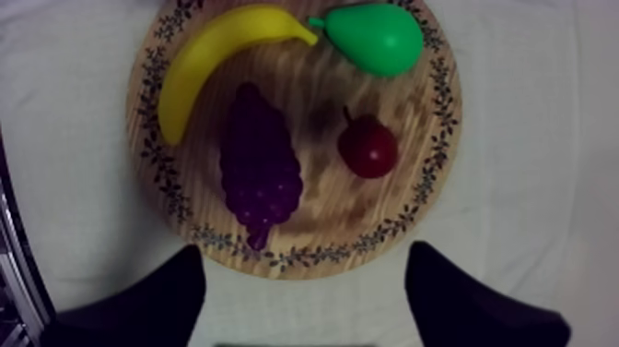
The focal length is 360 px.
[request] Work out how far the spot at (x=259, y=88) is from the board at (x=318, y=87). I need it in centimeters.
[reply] 4.9 centimeters
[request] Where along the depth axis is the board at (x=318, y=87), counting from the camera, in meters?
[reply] 0.290 meters
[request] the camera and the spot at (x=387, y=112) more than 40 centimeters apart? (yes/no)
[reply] no
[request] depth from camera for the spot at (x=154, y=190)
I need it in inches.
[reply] 10.6 inches
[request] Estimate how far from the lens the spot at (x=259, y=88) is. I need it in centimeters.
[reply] 27.9 centimeters
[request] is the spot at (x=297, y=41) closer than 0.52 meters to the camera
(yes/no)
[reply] yes
